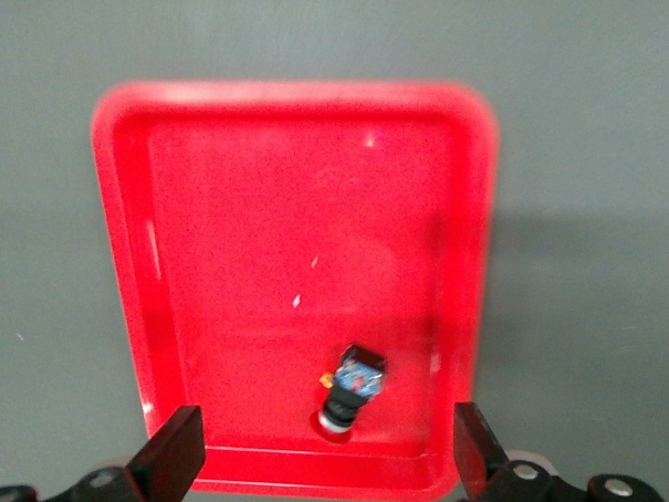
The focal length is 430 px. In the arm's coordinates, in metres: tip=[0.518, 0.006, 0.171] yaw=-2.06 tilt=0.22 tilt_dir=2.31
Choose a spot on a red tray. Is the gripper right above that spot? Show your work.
Red tray: pixel (293, 221)
Where the gripper would land: (360, 284)
Offset right in the image ~ -0.048 m
Offset up in the image ~ 0.050 m
Image right, in the arm's axes = (cos(yaw), sin(yaw)) = (cos(-2.06), sin(-2.06)) = (-0.470, -0.883)
Image up, in the arm's axes = (-sin(yaw), cos(yaw)) = (0.883, -0.470)
Move = offset right * image right + offset up * image up = -0.048 * (-0.470, -0.883) + 0.050 * (0.883, -0.470) = (0.067, 0.019) m
Target = tip + move = (0.518, 0.006) + (0.067, 0.019) = (0.585, 0.025) m
Distance to move = sqrt(0.067**2 + 0.019**2) = 0.070 m
Lined up (within 0.02 m)? 0.070 >= 0.02, so no
